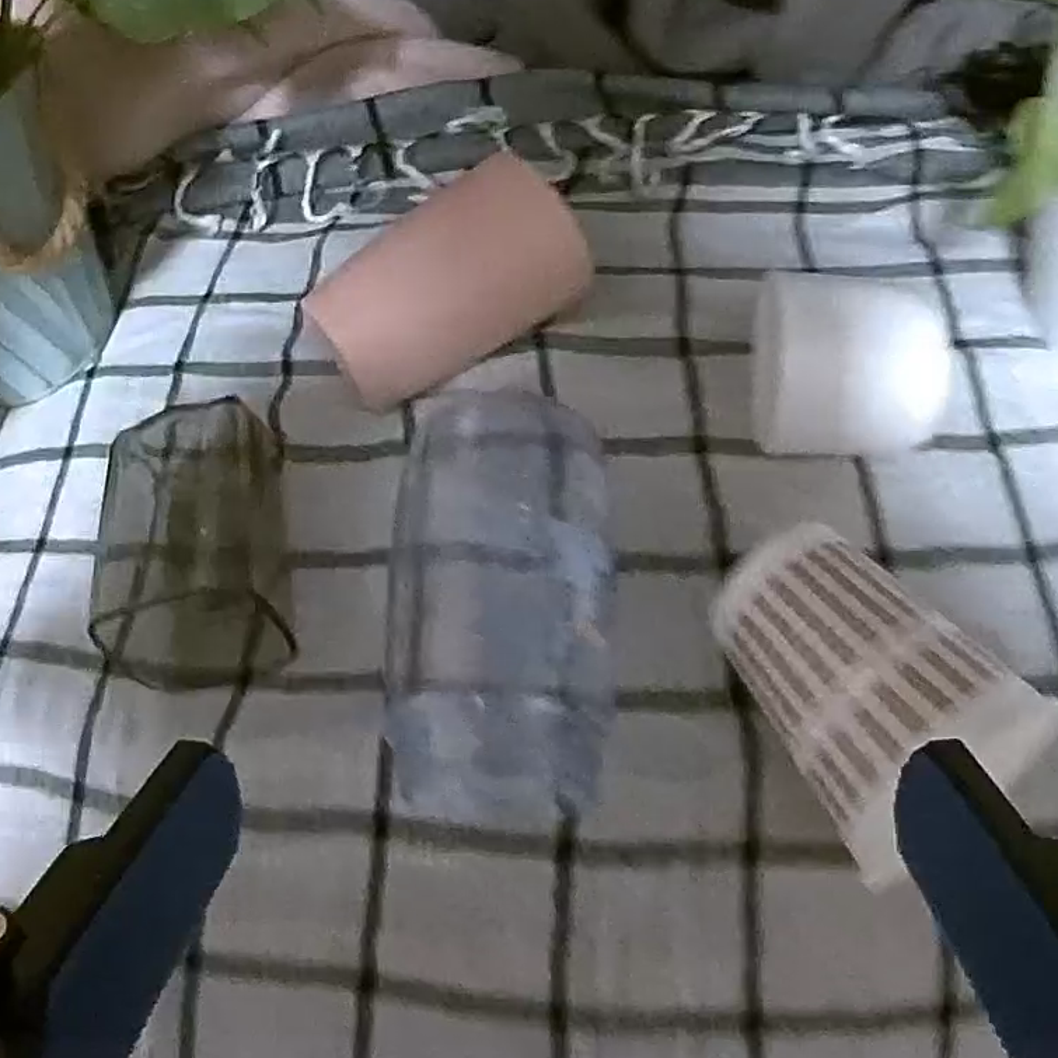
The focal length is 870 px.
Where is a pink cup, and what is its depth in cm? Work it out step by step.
Position in the image: (492, 255)
Endpoints: (335, 354), (568, 207)
Span in the image = √((568 − 335)² + (354 − 207)²) = 275 px
Actual span ≈ 10.8 cm
Depth = focal length × actual span ÷ span in the image = 870 × 10.8 ÷ 275 = 34.2 cm
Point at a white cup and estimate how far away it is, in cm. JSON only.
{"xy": [849, 358], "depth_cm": 27.6}
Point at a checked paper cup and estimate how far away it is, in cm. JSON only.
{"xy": [858, 673], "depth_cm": 21.2}
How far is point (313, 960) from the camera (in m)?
0.235
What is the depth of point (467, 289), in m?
0.330
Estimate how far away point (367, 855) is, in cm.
25.3
